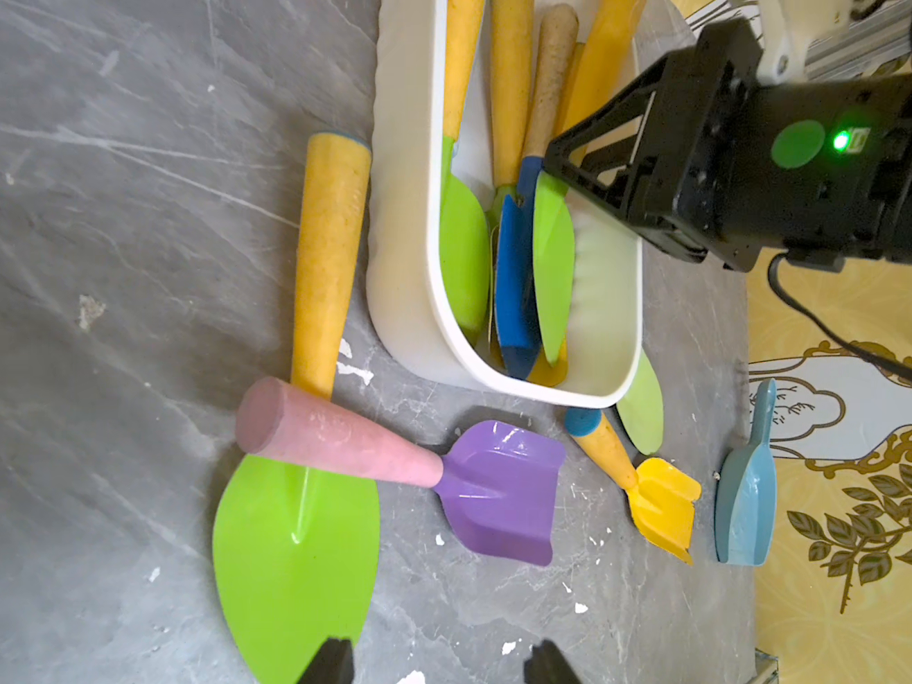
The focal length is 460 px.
Question: After turning this image a quarter turn counterclockwise, is the yellow handle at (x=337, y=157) above or below the purple shovel?
A. above B. below
Answer: B

Question: If I want a cropped picture showing the purple shovel without the yellow handle, should I cut from the left or right side?
A. left B. right
Answer: A

Question: Which of the purple shovel or the yellow handle could a straight wire from the camera reach using the shorter length?
A. the purple shovel B. the yellow handle
Answer: B

Question: If an editor dragged the two together until they overlapped, respecting occlusion by depth, which of the yellow handle or the purple shovel would stay fully visible?
A. the yellow handle B. the purple shovel
Answer: A

